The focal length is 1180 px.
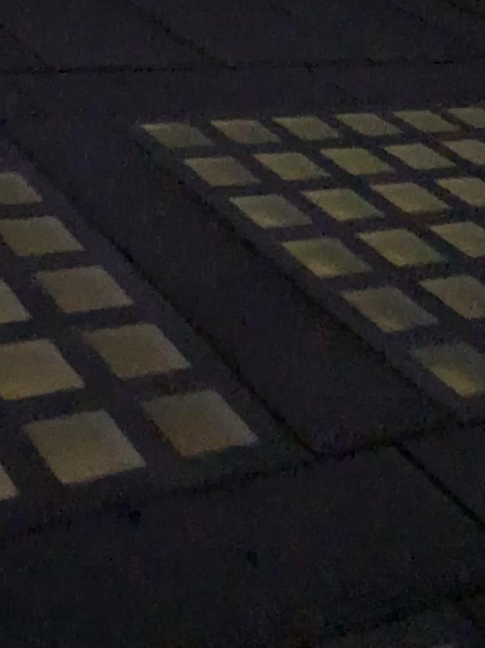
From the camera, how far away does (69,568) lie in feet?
6.62

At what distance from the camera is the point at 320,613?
2.07 meters

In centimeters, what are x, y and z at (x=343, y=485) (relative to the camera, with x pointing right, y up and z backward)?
(20, -31, -239)

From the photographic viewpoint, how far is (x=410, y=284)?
10.6ft

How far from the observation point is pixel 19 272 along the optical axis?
284 cm

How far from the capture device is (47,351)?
258cm

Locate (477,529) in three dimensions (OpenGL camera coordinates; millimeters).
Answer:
(446, -390, -2354)

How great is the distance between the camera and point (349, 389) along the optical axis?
8.86ft

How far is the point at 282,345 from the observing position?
2.80 m

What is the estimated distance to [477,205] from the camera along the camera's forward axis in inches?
150

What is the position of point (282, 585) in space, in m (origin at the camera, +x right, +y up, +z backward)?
(0.07, -0.45, -2.10)

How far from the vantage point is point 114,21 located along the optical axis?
476 centimetres
